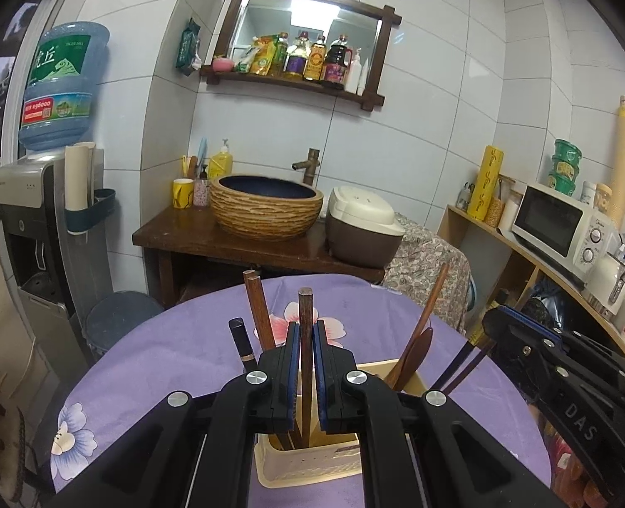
(1) Give me the direct distance from the bin near column 118, row 316 to the cream utensil holder near column 306, row 462. I need it in cm. Round it.
Solution: 79
(2) Which of these is closer to the viewer: the rice cooker near column 363, row 226 or the wooden spoon near column 413, row 354?
Solution: wooden spoon
(3) farther from camera: the spot at column 280, row 131 or the purple flowered tablecloth near column 160, row 358?
Solution: spot at column 280, row 131
(4) How far into the scene is the upright brown wooden chopstick near column 306, row 308, counting from the camera? I need it in cm. Round it.
Solution: 12
(5) Depth-wise, the woven basin near column 266, row 208 or the cream utensil holder near column 306, row 462: which comes first?
Solution: cream utensil holder
(6) How far off is the black chopstick near column 241, row 342 from whoever took this picture? I need it in cm. Round it.
Solution: 12
